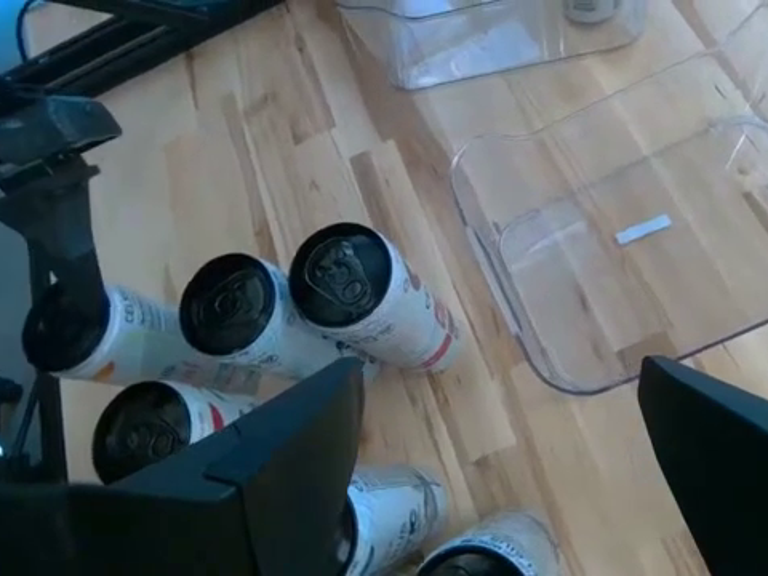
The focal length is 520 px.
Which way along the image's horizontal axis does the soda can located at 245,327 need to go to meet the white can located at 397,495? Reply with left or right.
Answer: right
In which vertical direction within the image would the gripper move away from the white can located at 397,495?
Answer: up
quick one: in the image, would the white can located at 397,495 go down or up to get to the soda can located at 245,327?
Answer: up
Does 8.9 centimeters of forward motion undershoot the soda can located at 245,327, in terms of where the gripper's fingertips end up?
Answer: Yes.
